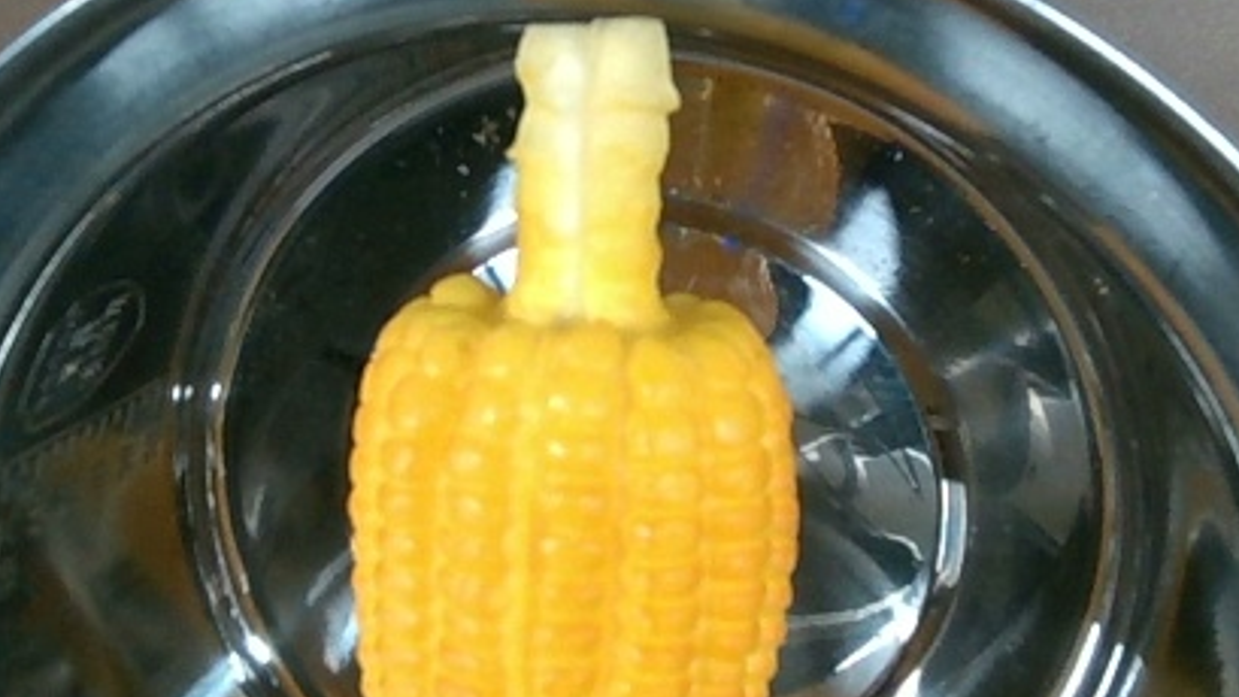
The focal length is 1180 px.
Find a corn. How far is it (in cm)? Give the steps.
Location: (571, 507)
Edge pixels: (352, 519), (795, 519)
Span in the image = 795 − 352 = 443 px
Actual span ≈ 4.7 cm
Distance from the camera = focal length × actual span ÷ span in the image = 1180 × 4.7 ÷ 443 = 12.5 cm
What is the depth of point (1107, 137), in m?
0.13
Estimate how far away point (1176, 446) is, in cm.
16.5
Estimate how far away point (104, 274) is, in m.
0.16
